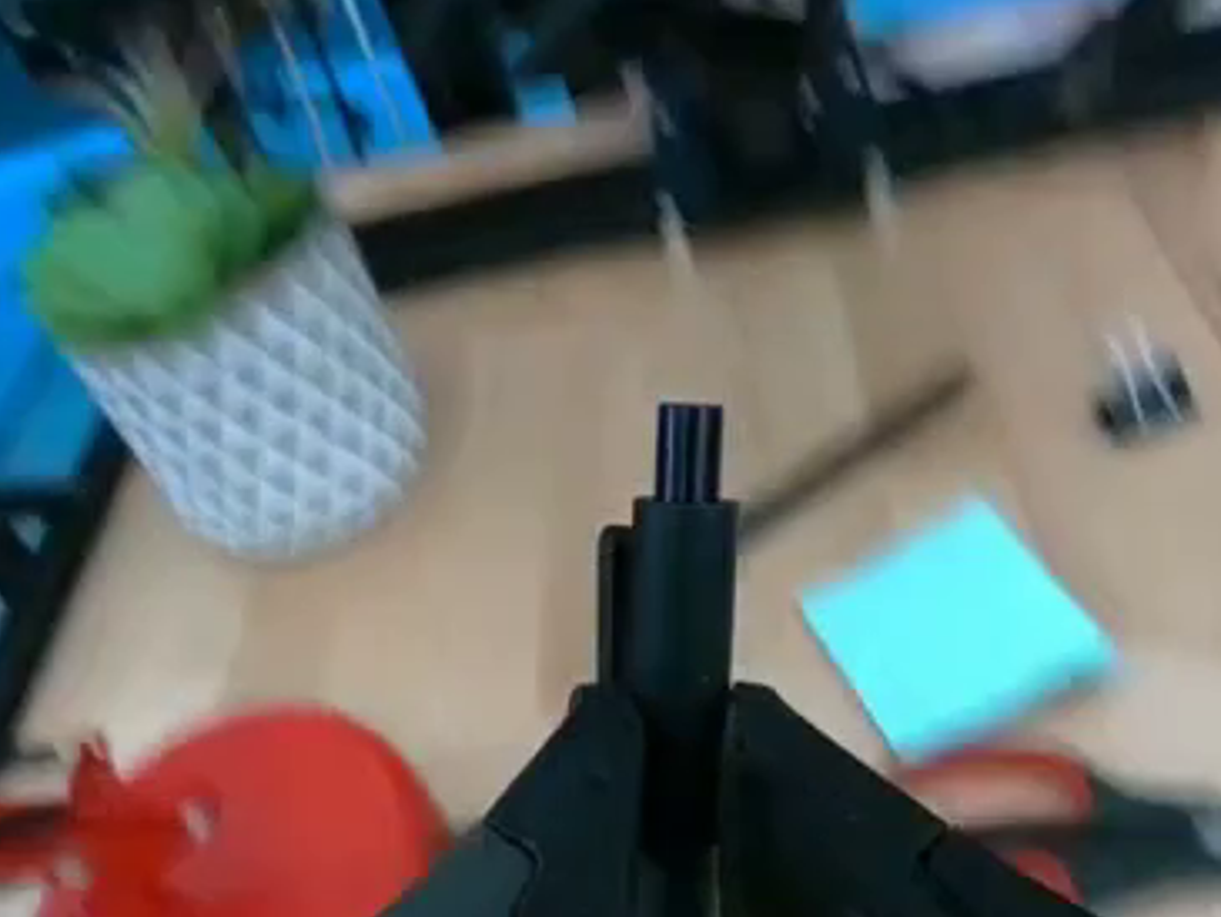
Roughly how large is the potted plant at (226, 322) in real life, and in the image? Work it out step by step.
Real size ~ 18.0 cm
Opposite edges: (118, 170), (370, 525)
Size in pixels = sqrt((370 - 118)**2 + (525 - 170)**2) = 435 px
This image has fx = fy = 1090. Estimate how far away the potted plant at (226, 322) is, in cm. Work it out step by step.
Distance from the camera = focal length * real size / size in pixels = 1090 * 18.0 / 435 = 45.1 cm
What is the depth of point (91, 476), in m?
0.56
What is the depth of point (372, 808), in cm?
36.5
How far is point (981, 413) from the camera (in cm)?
44.7
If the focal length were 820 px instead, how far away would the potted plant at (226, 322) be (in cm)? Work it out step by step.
Distance from the camera = focal length * real size / size in pixels = 820 * 18.0 / 435 = 33.9 cm
